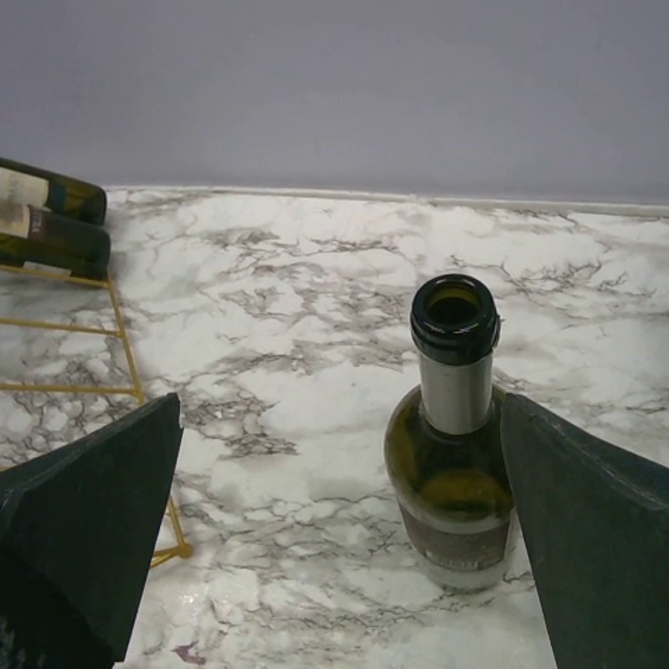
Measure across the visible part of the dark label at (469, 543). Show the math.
True size ≈ 5.2 cm
Edges: (409, 536), (504, 548)
Size in pixels = √((504 − 409)² + (548 − 536)²) = 96 px
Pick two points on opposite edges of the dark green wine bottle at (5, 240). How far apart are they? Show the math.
True size ≈ 6.4 cm
Edges: (1, 264), (12, 202)
Size in pixels = √((12 − 1)² + (264 − 202)²) = 63 px
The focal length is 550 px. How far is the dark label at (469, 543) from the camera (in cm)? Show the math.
Depth = focal length × true size / size in pixels = 550 × 5.2 / 96 = 29.8 cm
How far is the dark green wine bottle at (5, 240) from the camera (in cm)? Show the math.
Depth = focal length × true size / size in pixels = 550 × 6.4 / 63 = 55.9 cm
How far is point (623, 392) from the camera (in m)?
0.461
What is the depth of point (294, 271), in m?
0.610
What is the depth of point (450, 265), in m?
0.577
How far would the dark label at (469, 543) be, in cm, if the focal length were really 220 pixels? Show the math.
Depth = focal length × true size / size in pixels = 220 × 5.2 / 96 = 11.9 cm
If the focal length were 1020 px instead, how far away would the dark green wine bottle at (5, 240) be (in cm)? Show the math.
Depth = focal length × true size / size in pixels = 1020 × 6.4 / 63 = 103.6 cm
